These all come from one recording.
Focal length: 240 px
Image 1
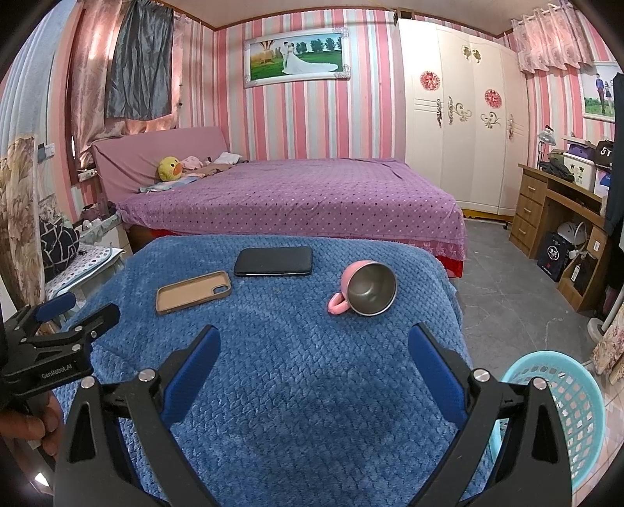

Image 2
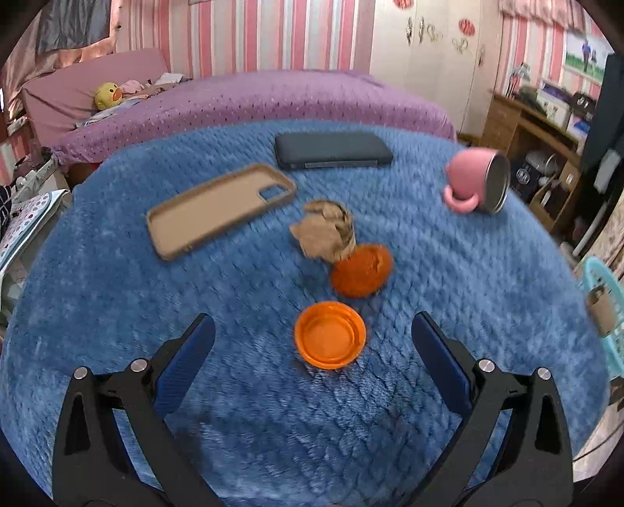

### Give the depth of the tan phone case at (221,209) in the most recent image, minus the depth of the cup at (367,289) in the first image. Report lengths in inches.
-5.6 inches.

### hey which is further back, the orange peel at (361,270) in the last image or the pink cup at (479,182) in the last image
The pink cup.

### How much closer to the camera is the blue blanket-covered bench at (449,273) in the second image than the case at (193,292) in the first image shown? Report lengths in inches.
9.1 inches.

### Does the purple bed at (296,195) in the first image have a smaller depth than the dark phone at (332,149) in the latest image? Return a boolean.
False

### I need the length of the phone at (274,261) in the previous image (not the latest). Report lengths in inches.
Around 6.2 inches.

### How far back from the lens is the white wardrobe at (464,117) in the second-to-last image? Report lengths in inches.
Around 69.5 inches.

